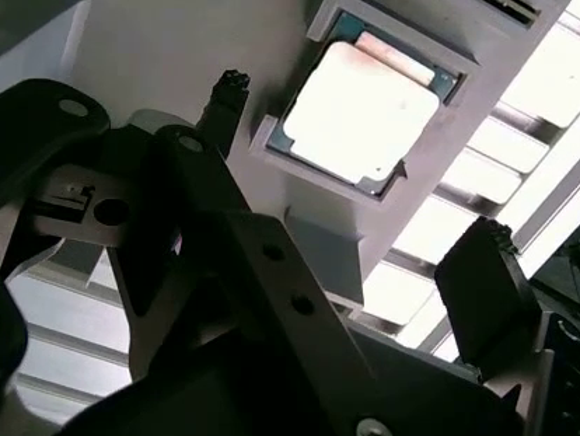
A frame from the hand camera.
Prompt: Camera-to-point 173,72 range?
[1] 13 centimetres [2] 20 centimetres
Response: 2

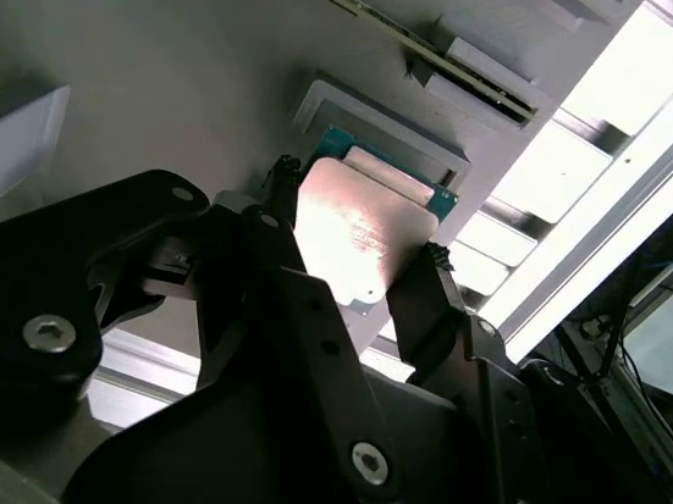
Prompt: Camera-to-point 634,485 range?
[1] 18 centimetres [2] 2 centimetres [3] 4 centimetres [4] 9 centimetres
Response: 4

